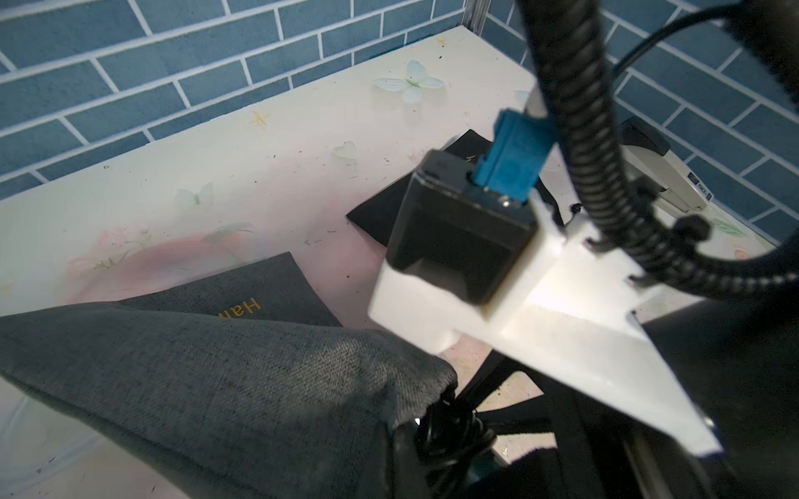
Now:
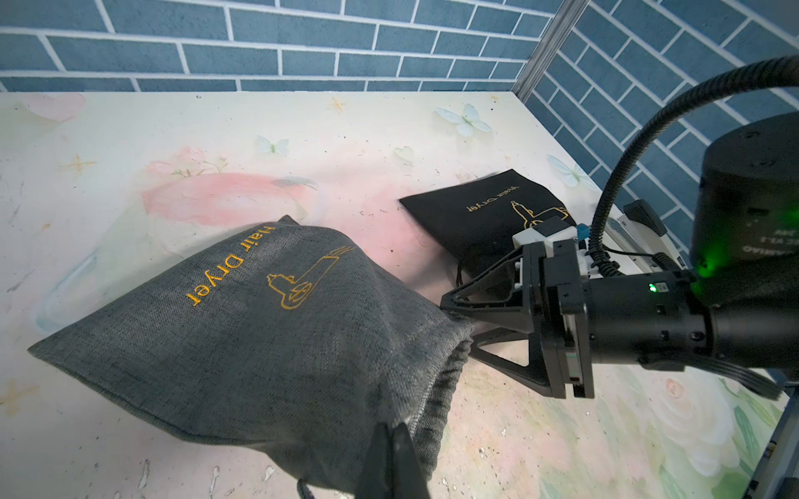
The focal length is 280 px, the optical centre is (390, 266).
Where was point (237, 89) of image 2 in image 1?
[149, 140]
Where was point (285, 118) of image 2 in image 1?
[205, 157]
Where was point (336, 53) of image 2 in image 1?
[241, 59]
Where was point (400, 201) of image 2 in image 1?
[347, 216]
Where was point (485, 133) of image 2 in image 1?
[437, 91]
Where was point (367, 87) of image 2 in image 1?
[292, 83]
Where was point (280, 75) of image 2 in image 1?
[189, 107]
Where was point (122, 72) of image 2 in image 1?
[19, 169]
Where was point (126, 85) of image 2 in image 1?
[30, 180]
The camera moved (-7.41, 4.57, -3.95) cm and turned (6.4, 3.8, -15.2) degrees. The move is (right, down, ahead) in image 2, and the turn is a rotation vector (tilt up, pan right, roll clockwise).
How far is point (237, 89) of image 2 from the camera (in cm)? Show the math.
Match in image 1: (149, 140)
Lens distortion: small, but non-square pixels can throw off triangulation
Depth by eye ≈ 41.0 cm
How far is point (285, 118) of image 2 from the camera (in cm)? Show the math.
Match in image 1: (205, 157)
Lens distortion: small, but non-square pixels can throw off triangulation
Depth by eye ≈ 40.0 cm
